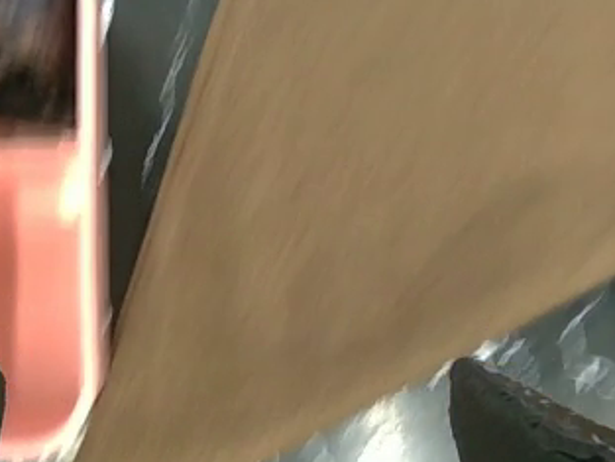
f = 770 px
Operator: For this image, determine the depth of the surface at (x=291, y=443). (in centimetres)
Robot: 35.2 cm
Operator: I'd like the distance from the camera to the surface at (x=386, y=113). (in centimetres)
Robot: 38.5 cm
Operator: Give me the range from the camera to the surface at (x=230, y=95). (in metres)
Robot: 0.381 m
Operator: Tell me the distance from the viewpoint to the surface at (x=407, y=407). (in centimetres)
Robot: 36.4 cm
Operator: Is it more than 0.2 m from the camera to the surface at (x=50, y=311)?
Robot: yep
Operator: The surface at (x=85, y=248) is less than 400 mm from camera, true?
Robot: yep
